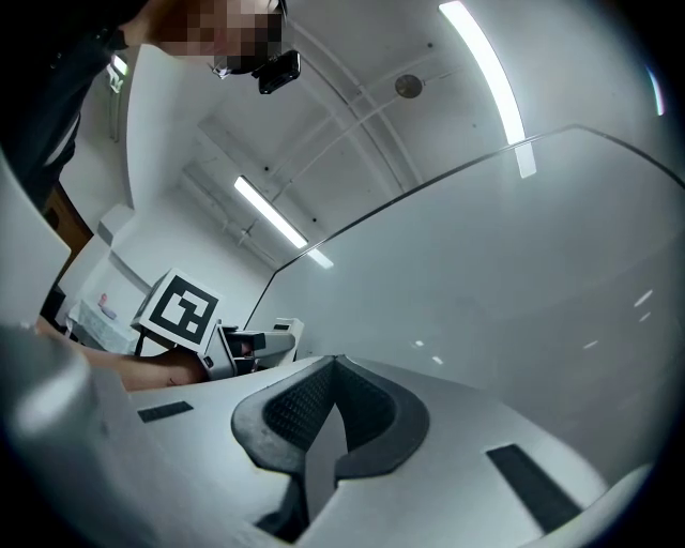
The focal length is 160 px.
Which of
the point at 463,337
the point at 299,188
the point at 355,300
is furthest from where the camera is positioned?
the point at 299,188

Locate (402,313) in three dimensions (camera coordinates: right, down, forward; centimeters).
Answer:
(7.5, 4.8, 18.9)

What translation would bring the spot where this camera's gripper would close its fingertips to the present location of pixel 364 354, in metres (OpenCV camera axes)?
(0.035, 0.047, 0.080)

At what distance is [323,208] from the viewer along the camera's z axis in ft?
8.02

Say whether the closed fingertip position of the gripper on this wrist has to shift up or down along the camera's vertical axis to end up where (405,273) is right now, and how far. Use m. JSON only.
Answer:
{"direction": "up", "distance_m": 0.054}

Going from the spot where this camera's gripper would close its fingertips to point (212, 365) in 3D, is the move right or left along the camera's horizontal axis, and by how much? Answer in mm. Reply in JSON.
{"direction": "left", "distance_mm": 118}

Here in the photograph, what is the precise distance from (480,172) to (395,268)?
0.28m

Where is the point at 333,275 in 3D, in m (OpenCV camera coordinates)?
(-0.020, 0.004, 0.371)

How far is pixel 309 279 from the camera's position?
450mm

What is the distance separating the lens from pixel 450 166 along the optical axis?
1620mm

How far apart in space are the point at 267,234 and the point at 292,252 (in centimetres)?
58.0

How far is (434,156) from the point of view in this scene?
159.3 cm

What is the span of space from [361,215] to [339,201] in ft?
1.31

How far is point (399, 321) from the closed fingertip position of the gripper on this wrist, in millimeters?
110

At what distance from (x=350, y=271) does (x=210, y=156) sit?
127.10 inches

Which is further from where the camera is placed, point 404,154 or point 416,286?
point 404,154

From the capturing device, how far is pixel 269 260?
3114mm

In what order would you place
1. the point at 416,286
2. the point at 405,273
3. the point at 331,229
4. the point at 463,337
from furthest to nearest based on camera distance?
the point at 331,229
the point at 405,273
the point at 416,286
the point at 463,337

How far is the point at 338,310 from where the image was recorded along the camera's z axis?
27.6 centimetres

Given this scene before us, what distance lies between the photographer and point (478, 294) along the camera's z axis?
13.7 centimetres

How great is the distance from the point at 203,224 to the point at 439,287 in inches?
141.35

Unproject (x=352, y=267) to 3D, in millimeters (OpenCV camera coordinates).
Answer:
(22, -14, 338)

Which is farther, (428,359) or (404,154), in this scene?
(404,154)

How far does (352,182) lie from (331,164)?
0.38 meters

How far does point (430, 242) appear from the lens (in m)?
0.23

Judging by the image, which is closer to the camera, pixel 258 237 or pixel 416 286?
pixel 416 286

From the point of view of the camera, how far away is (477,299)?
0.14m
